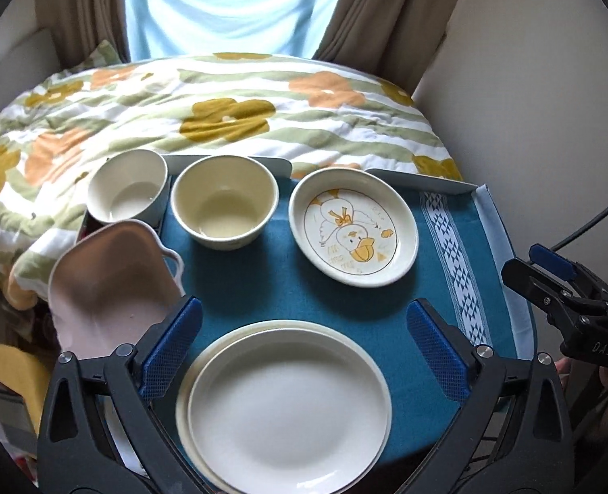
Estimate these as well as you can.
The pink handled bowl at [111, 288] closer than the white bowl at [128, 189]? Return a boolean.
true
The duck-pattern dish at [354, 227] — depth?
323 mm
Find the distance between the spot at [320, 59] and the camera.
1007 mm
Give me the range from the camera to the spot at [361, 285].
260 mm
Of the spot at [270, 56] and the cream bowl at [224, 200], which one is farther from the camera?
the spot at [270, 56]
